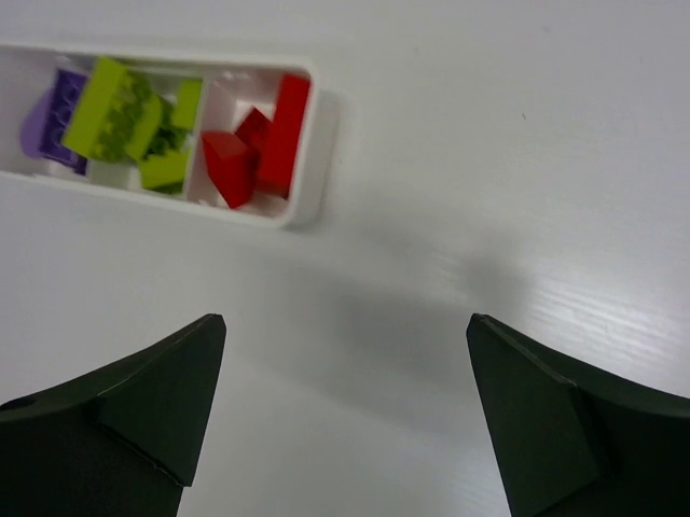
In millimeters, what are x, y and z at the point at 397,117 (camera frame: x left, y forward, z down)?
(-30, 283, -98)

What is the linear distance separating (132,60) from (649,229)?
334mm

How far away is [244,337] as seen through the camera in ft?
1.02

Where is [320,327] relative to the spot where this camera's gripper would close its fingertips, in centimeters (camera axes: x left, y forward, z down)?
(1.9, 14.5, 2.3)

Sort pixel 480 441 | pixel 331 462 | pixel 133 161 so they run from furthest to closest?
1. pixel 133 161
2. pixel 331 462
3. pixel 480 441

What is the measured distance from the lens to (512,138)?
10.30 inches

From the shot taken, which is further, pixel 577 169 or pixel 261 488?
pixel 261 488

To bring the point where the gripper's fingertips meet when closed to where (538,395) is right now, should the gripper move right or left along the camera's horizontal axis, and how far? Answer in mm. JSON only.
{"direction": "right", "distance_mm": 45}

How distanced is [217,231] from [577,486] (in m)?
0.29

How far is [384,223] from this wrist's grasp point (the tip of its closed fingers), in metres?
0.14

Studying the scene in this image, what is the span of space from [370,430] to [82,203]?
30.3 centimetres

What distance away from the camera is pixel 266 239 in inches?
12.13

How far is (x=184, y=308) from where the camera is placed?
32.7 centimetres

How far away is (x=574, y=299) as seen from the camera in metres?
0.25

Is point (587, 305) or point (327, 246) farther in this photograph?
point (327, 246)

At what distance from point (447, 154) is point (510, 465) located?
0.20 metres

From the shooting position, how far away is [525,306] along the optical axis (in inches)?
10.08

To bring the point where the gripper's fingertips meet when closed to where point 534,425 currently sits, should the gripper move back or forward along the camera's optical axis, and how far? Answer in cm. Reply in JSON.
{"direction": "back", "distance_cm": 5.2}

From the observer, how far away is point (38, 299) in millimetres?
372

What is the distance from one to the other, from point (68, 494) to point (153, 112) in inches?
10.76

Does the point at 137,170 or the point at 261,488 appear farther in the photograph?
the point at 137,170

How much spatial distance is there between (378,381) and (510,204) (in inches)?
5.57

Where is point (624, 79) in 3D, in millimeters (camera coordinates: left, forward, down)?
(-159, 245, -108)

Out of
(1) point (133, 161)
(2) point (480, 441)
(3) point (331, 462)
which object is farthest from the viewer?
(1) point (133, 161)

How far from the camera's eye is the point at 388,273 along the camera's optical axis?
0.923 ft

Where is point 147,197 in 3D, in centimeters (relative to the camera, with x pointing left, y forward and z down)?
(12.9, 26.4, -4.2)

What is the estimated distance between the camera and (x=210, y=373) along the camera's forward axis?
0.14m
